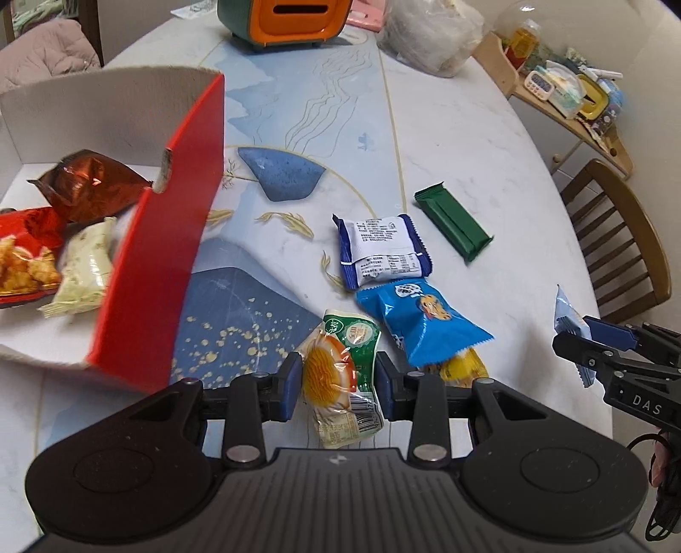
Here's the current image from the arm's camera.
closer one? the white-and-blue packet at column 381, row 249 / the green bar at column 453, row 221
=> the white-and-blue packet
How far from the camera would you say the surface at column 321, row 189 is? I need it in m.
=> 0.289m
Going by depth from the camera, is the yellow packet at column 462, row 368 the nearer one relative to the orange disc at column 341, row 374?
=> no
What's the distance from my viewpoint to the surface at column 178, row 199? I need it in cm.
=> 16.6cm
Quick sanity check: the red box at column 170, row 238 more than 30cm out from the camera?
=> no
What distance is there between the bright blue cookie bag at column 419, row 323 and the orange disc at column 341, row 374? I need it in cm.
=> 8.9cm
